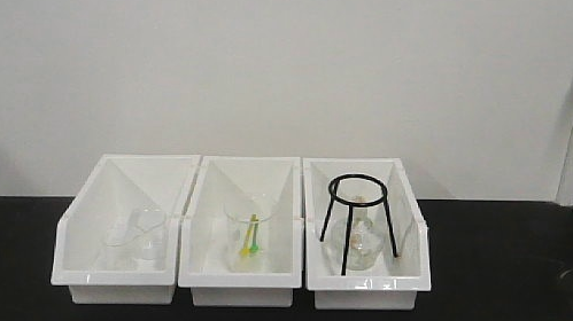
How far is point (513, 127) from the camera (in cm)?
94.0
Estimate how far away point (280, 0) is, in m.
0.854
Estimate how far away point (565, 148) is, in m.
0.942
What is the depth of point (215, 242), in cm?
87.2
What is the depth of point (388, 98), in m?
0.910
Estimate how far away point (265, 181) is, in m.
0.899
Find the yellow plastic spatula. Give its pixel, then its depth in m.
(246, 249), 0.822 m
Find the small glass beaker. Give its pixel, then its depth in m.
(125, 235), 0.877 m
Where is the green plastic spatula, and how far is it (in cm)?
(254, 248), 82.4 cm
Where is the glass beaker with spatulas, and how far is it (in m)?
(249, 239), 0.816 m
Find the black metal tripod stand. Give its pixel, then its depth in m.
(366, 175), 0.883 m
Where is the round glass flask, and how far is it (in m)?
(366, 224), 0.814 m
